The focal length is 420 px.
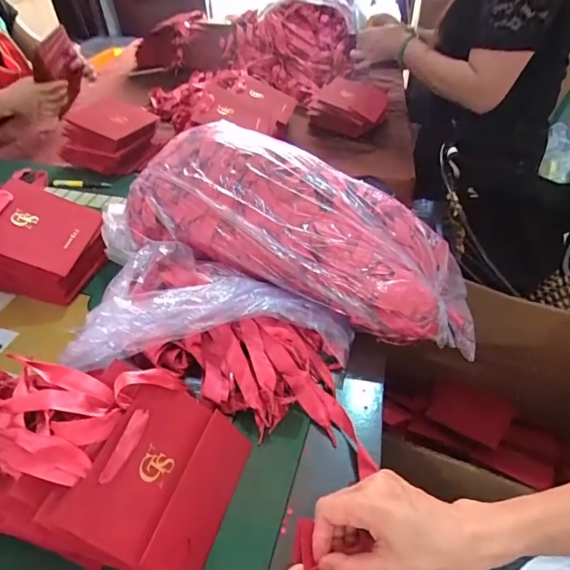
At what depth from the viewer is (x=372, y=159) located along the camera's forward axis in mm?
847

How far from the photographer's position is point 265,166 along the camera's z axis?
581 mm

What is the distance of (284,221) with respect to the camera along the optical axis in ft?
1.763

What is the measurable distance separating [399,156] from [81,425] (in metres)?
0.808

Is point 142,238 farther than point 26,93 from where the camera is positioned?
No

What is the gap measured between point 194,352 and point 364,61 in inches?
35.54

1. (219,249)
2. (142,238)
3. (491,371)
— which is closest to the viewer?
(219,249)

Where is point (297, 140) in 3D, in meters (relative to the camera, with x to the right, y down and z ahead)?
(0.027, -0.312, 0.916)

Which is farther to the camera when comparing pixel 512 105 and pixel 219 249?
pixel 512 105

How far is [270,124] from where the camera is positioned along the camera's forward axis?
2.842ft

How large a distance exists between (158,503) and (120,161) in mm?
681

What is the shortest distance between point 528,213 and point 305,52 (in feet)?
2.454

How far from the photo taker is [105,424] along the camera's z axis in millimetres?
353

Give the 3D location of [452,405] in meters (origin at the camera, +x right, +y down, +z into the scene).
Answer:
(0.357, 0.257, 0.905)

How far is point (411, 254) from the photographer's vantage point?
53.5cm

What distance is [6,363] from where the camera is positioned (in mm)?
551

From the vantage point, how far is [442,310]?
1.693ft

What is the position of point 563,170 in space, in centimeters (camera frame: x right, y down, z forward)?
(70.6, -29.0, 107.6)

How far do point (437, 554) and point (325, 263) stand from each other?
0.301 meters

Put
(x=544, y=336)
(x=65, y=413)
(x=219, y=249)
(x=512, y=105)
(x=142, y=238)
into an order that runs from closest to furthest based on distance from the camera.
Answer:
(x=65, y=413) → (x=219, y=249) → (x=142, y=238) → (x=544, y=336) → (x=512, y=105)

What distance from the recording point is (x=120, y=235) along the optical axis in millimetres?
614

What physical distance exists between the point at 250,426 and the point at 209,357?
0.304ft
